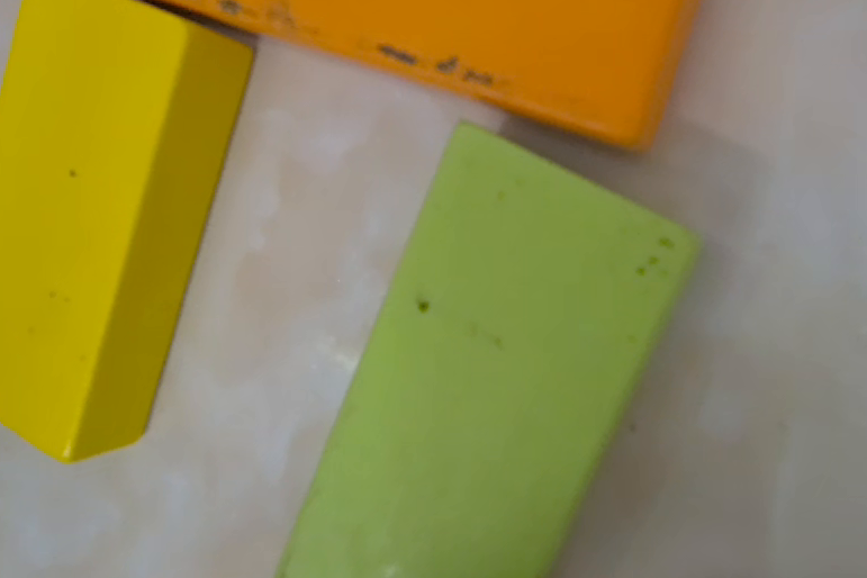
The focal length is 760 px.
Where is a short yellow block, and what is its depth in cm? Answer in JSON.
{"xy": [120, 96], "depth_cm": 10.1}
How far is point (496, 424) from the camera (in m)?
0.09
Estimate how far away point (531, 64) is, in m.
0.08
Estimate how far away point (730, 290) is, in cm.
9.1
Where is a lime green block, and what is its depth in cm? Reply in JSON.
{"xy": [541, 273], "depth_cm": 8.3}
